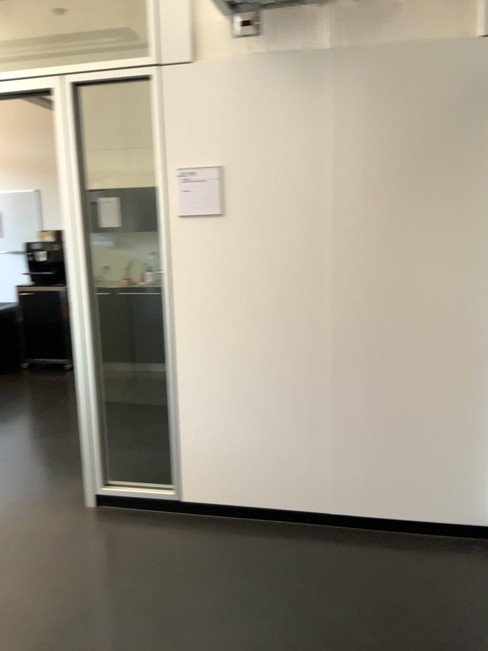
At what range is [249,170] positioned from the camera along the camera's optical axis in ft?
7.93

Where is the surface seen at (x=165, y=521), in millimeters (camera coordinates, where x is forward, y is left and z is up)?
(2699, 395, -977)

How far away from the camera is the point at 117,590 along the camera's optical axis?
2.20 meters

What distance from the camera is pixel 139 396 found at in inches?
186

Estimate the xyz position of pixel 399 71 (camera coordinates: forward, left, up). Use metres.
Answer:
(2.22, -0.63, 1.03)

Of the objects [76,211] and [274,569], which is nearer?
[274,569]

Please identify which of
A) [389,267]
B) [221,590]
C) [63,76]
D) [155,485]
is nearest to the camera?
[221,590]

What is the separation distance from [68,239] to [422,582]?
218cm

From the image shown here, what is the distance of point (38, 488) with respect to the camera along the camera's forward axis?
309 centimetres

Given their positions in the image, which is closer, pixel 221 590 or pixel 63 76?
pixel 221 590

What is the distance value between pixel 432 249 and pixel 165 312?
1.24 meters

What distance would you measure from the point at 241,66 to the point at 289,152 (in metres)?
0.42

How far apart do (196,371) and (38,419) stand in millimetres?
2227

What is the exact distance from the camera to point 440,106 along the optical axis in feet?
7.26

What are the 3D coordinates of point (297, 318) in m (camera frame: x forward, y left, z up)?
(2.49, -0.24, 0.03)

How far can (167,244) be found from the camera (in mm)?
2531

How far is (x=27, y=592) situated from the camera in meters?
2.20

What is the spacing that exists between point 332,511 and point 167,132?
1.93 m

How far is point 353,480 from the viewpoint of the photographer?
8.42 feet

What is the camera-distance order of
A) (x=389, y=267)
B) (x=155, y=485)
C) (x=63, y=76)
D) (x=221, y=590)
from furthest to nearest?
1. (x=155, y=485)
2. (x=63, y=76)
3. (x=389, y=267)
4. (x=221, y=590)

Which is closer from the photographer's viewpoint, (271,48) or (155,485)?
(271,48)

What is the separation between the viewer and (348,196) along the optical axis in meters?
2.35

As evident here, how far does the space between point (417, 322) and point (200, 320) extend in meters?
0.98
